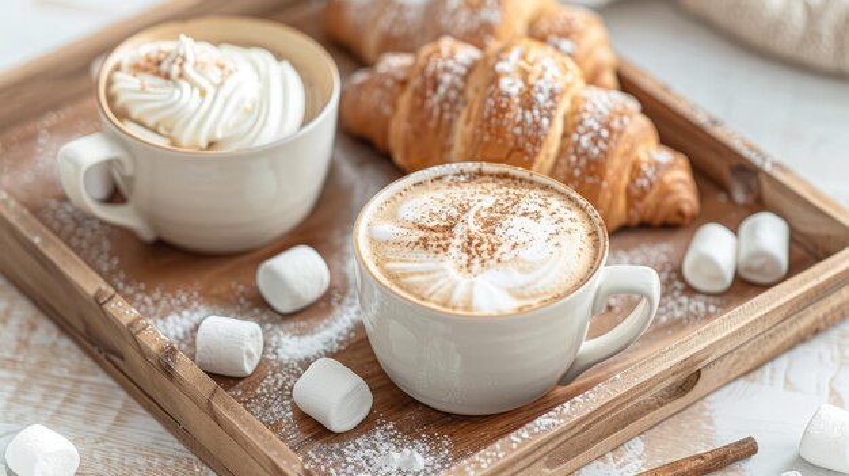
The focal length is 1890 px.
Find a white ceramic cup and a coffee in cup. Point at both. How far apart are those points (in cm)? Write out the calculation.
White ceramic cup: pixel (498, 339), depth ≈ 66.6 cm
Coffee in cup: pixel (490, 285), depth ≈ 66.7 cm
Offset in the image plane ≈ 1.9 cm
Depth offset = 66.7 − 66.6 = 0.1 cm
Total distance = √(offset in the image plane² + depth offset²) = √(1.9² + 0.1²) = 1.9 cm
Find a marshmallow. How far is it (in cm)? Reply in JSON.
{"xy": [332, 395], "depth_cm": 69.7}
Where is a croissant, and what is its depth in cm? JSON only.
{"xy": [522, 124], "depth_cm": 77.3}
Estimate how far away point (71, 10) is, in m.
1.00
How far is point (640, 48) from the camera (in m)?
0.96
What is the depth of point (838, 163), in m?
0.88
